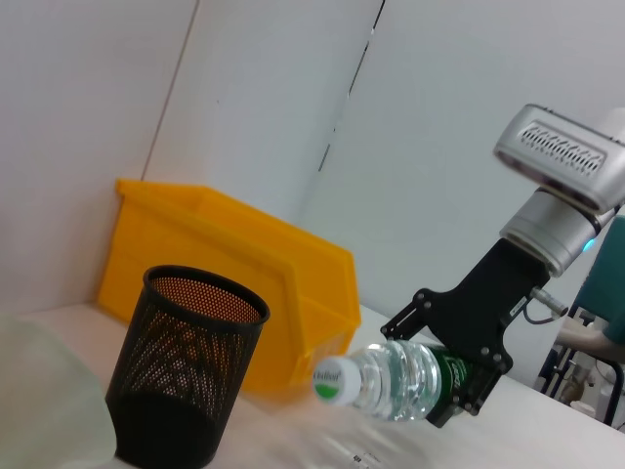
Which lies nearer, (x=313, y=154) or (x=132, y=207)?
(x=132, y=207)

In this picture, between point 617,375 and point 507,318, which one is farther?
point 617,375

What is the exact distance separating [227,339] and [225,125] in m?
0.34

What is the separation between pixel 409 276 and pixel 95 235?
0.49m

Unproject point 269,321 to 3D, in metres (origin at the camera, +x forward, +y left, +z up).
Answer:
(0.473, 0.029, -0.068)

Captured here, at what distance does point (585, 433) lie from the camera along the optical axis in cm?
70.2

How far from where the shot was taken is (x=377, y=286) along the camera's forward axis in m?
0.90

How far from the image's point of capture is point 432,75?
84.7 centimetres

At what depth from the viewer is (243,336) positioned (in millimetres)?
356

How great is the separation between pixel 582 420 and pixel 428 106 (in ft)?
1.51

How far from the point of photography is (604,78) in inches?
30.22

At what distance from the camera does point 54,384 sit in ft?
1.09

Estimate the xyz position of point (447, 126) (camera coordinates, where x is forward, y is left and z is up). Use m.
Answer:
(0.844, -0.200, 0.156)

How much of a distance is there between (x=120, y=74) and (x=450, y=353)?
0.33m

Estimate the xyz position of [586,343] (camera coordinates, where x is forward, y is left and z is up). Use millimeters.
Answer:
(1376, -642, -245)

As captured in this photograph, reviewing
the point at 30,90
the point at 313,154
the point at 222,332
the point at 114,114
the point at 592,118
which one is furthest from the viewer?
the point at 313,154

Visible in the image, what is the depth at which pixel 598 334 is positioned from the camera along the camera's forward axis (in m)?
1.37

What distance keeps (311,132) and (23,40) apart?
491 millimetres

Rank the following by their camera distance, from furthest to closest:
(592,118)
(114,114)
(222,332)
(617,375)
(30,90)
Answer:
(617,375) → (592,118) → (114,114) → (30,90) → (222,332)

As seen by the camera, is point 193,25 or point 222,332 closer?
point 222,332

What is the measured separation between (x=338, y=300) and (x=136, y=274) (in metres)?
0.19

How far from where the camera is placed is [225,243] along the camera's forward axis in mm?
483

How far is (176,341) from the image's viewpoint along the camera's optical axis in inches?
13.63
